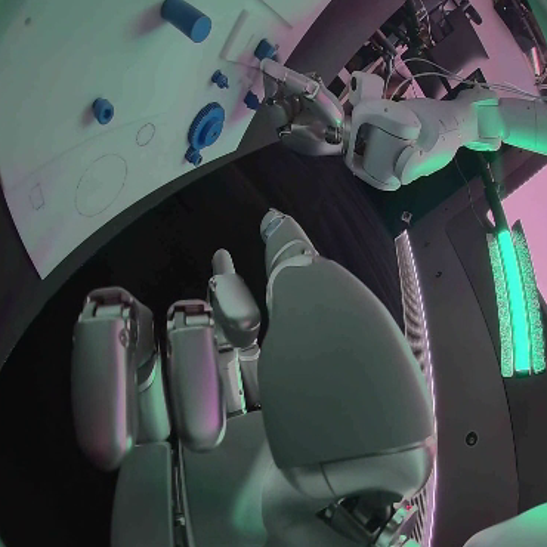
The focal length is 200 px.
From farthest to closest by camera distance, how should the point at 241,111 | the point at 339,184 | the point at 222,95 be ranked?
the point at 339,184, the point at 241,111, the point at 222,95

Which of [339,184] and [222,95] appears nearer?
[222,95]

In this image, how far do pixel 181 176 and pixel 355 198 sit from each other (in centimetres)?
211.1

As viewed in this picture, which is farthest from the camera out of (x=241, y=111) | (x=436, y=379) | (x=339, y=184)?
(x=339, y=184)

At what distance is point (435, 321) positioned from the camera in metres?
1.327

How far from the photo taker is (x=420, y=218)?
7.451 ft

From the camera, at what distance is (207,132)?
0.237 metres

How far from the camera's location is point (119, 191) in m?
0.183

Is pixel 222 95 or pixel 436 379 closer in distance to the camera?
pixel 222 95

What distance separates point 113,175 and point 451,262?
2.337 m

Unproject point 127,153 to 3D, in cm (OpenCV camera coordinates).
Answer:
(-14.9, -10.1, 16.0)

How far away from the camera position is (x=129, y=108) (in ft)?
0.386

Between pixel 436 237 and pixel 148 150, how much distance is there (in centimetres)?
264.7

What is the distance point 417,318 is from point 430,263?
594mm

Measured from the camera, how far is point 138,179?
0.202 metres

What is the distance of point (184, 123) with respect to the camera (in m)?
0.209

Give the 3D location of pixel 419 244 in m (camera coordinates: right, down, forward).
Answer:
(1.787, -0.316, 2.055)

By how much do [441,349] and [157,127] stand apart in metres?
1.808

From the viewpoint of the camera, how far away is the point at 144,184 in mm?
219

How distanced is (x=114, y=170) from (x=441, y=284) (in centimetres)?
219.1

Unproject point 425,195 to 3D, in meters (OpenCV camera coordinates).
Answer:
(2.047, -0.889, 2.176)

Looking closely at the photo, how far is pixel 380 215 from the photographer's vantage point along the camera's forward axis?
2.419m

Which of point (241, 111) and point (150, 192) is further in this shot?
point (241, 111)
